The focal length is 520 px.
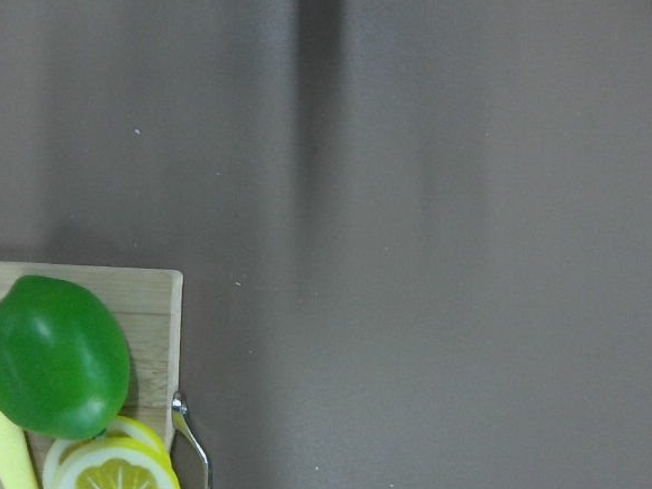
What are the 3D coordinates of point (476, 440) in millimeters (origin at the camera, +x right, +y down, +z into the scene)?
(77, 101, 269)

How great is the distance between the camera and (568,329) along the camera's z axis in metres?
0.271

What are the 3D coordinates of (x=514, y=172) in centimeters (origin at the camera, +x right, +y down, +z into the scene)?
(9.6, -3.7, 26.8)

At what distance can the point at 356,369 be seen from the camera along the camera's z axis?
267 mm

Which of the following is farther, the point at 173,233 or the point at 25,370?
the point at 173,233

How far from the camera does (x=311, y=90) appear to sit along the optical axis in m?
0.264

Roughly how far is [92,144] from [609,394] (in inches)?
11.59

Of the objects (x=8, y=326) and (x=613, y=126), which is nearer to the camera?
(x=8, y=326)

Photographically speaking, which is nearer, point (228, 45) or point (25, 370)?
point (25, 370)

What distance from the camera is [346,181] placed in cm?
26.5

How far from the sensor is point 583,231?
27.0 cm

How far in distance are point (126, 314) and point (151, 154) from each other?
8.1 cm

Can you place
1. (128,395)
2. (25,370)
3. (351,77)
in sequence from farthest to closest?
(351,77)
(128,395)
(25,370)

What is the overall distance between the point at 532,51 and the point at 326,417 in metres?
0.215

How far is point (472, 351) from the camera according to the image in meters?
0.269

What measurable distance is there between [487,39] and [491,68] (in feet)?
0.048

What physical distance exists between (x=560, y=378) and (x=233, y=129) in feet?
0.692

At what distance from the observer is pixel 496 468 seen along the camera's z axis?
0.270 m

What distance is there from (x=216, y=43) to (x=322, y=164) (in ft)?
0.267

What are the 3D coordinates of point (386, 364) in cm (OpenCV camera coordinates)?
(3.1, 6.2, 26.7)

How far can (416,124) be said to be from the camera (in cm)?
26.6

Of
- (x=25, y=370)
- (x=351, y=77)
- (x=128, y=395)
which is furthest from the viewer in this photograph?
(x=351, y=77)

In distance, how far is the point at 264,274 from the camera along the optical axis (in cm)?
26.4
